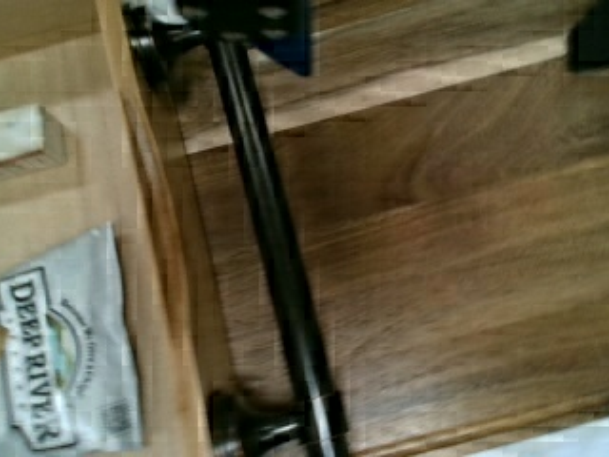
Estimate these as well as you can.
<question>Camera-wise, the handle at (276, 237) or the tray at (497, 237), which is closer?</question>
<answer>the handle</answer>
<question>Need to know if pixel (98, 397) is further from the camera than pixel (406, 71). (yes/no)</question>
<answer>no</answer>
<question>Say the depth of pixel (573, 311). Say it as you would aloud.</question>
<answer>thirty-five centimetres</answer>
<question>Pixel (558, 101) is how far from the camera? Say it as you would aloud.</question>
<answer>thirty-eight centimetres</answer>
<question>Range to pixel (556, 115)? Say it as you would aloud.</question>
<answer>thirty-eight centimetres</answer>
